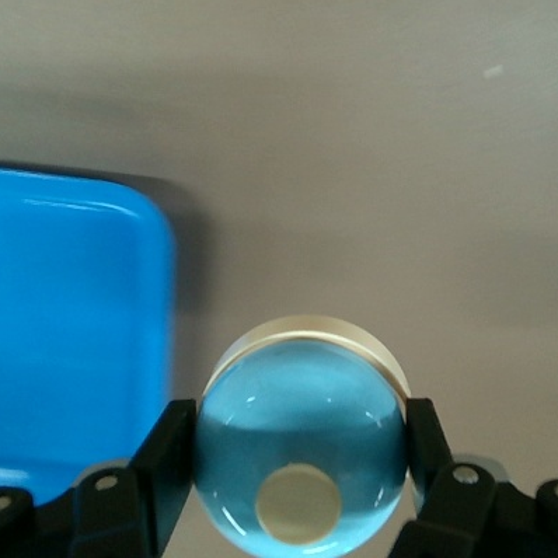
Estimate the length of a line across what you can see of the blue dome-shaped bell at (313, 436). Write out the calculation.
Actual size ≈ 5.3 cm
Endpoints: (196, 435), (407, 438)
Size in the image = √((407 - 196)² + (438 - 435)²) = 211 px
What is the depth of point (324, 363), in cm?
13.2
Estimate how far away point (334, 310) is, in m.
0.353
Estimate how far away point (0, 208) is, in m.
0.331
